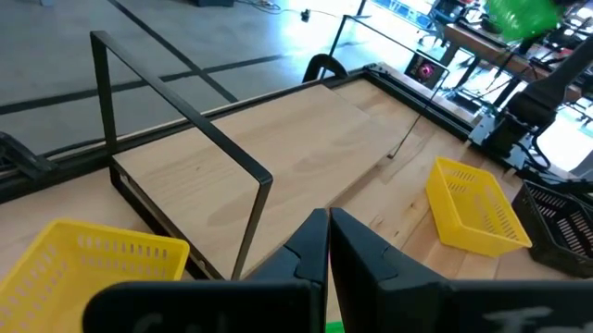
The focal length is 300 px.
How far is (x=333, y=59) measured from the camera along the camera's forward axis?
27.78 inches

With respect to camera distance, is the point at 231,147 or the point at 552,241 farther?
the point at 552,241

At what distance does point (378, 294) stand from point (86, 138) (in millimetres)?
1799

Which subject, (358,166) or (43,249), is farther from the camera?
(358,166)

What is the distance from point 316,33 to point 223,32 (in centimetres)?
123.1

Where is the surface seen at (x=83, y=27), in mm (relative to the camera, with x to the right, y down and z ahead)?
(-1618, -1070, 2226)

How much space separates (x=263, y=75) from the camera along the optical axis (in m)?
2.48

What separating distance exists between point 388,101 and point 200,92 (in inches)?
64.28

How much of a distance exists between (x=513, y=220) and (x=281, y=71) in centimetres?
243.7

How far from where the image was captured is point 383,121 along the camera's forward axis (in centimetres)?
65.9

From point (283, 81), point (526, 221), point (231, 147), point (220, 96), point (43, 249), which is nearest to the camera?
point (231, 147)

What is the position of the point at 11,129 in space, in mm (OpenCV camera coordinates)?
(-1361, -192, 1404)

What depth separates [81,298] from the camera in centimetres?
25.8

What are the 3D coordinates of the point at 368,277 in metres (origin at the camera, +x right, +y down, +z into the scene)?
(0.014, 0.022, 0.062)

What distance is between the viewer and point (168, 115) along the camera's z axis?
178.4cm

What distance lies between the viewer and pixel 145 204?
31.8 centimetres

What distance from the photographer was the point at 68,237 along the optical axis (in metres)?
0.25

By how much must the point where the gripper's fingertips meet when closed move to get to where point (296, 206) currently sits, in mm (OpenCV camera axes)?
(-13, 24, 242)

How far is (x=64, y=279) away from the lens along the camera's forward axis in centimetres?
26.0

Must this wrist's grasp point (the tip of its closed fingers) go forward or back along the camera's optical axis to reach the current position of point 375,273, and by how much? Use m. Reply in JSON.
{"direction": "back", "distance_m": 0.048}

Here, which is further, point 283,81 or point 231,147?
point 283,81

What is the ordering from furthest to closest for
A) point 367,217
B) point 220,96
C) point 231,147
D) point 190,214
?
point 220,96 > point 367,217 > point 190,214 > point 231,147

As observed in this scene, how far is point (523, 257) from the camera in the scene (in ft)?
1.55

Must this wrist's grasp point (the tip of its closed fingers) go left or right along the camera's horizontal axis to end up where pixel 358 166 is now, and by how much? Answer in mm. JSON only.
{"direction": "right", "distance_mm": 76}

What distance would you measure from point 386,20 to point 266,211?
192.70 inches

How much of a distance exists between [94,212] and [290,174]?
0.729 feet

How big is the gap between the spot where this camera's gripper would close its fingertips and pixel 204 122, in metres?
0.13
